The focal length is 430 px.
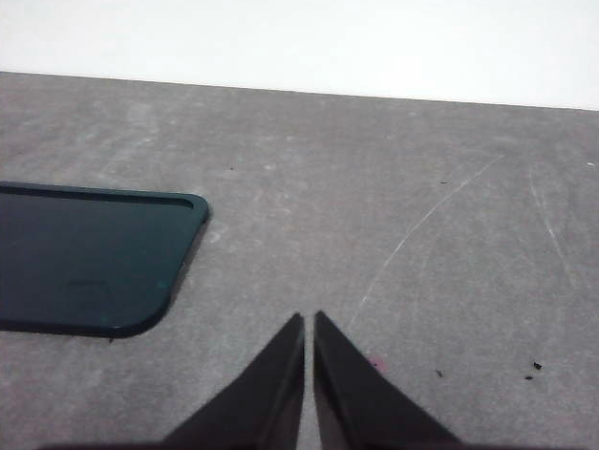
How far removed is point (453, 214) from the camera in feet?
1.32

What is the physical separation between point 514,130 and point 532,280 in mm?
342

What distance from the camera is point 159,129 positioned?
0.53m

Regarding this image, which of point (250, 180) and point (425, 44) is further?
point (425, 44)

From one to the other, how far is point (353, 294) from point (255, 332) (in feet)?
0.25

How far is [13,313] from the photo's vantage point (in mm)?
270

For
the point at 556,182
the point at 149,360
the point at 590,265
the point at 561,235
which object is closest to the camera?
the point at 149,360

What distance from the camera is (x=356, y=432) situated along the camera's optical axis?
0.07m

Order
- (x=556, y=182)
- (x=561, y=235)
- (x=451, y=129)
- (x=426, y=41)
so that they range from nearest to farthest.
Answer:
1. (x=561, y=235)
2. (x=556, y=182)
3. (x=451, y=129)
4. (x=426, y=41)

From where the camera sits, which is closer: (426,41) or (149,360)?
(149,360)

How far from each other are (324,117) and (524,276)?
36.1 cm

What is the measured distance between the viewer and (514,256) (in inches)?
13.89

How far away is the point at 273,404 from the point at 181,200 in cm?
33.2

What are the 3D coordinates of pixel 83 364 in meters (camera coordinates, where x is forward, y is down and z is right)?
(0.247, 0.079, -0.122)

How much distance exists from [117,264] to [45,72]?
532 mm

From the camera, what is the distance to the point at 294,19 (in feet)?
2.05

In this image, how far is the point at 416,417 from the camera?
0.236 ft

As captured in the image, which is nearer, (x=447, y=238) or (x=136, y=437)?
(x=136, y=437)

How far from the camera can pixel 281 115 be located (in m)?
0.60

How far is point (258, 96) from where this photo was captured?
26.19 inches

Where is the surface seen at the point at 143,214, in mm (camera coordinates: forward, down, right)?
(371, -9, -133)

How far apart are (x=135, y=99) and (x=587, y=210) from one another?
0.58m

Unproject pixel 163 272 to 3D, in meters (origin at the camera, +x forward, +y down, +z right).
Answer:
(0.309, 0.034, -0.096)
